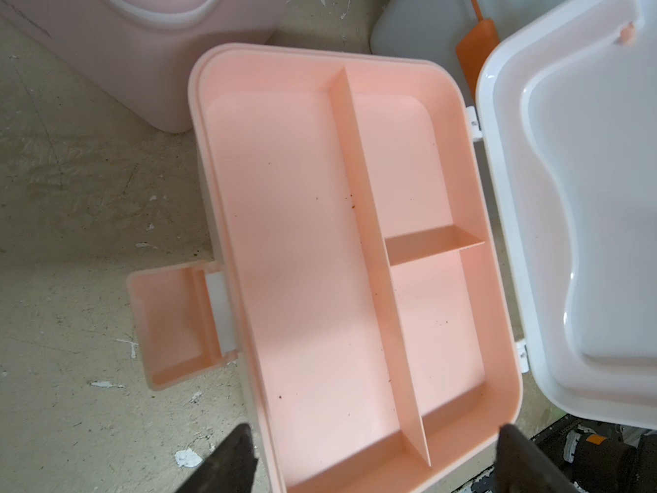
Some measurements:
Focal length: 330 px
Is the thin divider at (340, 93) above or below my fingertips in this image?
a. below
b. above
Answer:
b.
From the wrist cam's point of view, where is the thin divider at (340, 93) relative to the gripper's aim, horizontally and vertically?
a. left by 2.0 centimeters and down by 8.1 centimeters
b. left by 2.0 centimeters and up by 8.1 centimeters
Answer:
b.
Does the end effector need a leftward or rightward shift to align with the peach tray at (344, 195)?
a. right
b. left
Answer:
b.
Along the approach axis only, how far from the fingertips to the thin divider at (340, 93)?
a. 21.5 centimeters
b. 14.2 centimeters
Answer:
b.
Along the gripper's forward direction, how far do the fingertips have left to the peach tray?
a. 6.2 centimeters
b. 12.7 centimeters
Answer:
b.
